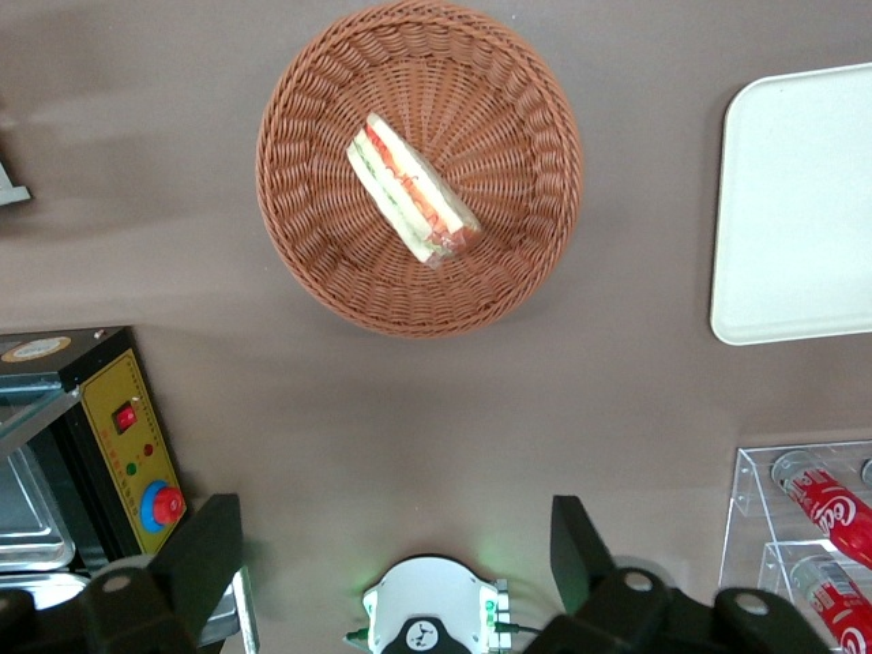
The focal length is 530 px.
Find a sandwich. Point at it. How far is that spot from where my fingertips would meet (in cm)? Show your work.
Where the fingertips would meet: at (400, 503), depth: about 16.3 cm
Sandwich: at (410, 191), depth: about 43.6 cm
Ahead = object depth - fingertip depth = 43.6 - 16.3 = 27.3 cm
Right of the fingertips: about -1.2 cm
Down from the fingertips: about -17.0 cm
Distance = sqrt(ahead^2 + right^2 + down^2) = sqrt(27.3^2 + (-1.2)^2 + (-17.0)^2) = 32.2 cm
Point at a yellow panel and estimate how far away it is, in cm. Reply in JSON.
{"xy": [130, 451], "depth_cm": 57.3}
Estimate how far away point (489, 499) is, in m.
0.677
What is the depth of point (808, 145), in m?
0.497
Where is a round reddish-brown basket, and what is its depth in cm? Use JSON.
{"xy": [315, 260], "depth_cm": 52.4}
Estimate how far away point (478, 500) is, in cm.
67.8
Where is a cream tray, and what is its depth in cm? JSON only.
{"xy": [804, 205], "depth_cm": 51.9}
